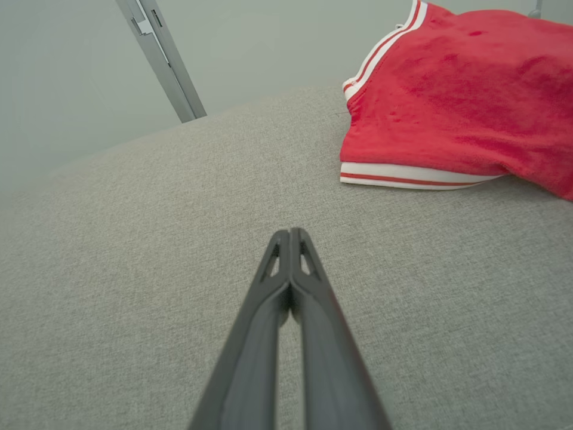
### What's the camera's distance to the garment @ (500, 101)? Answer in a sentence.
In camera coordinates, the garment @ (500, 101) has a depth of 18.4 cm.

